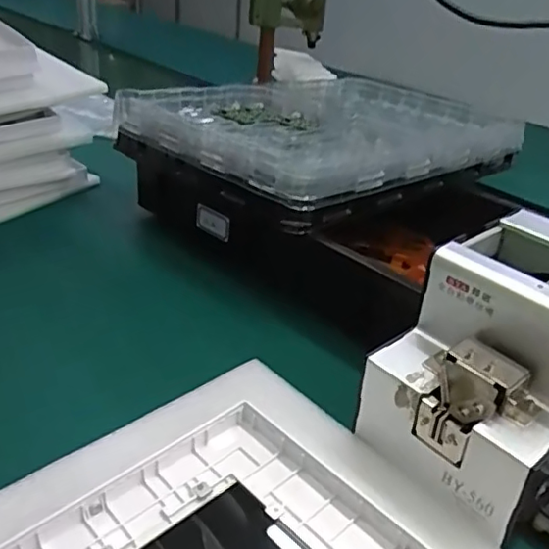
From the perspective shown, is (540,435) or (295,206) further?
(295,206)

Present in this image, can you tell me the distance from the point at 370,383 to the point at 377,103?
0.673 m

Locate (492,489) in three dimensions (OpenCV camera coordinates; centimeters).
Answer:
(13.2, 13.1, 36.8)

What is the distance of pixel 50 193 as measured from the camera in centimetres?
87.2

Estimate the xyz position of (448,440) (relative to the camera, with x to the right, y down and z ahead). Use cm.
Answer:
(10.9, 10.4, 38.0)

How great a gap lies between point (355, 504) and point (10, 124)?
0.690 metres

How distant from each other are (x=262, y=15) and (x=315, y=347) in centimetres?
79.1

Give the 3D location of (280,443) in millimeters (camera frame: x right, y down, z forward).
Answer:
(4, 119, 424)

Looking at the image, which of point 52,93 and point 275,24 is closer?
point 52,93

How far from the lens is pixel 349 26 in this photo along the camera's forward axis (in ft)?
4.336

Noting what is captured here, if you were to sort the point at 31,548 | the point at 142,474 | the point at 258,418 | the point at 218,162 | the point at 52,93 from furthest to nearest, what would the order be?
the point at 52,93 → the point at 218,162 → the point at 258,418 → the point at 142,474 → the point at 31,548

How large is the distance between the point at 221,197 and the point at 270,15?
77.5 cm

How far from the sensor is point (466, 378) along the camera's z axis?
0.377 meters

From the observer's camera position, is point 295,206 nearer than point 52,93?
Yes

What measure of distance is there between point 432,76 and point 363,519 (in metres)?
1.176

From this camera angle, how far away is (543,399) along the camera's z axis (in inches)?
14.97

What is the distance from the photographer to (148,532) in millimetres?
365

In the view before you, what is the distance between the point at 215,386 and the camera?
0.488 metres

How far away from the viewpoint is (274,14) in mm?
1254

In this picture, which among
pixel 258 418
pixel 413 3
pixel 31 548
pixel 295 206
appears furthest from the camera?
pixel 413 3

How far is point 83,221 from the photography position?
0.849m

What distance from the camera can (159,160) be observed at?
2.307 ft

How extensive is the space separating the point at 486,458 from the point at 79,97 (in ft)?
2.371
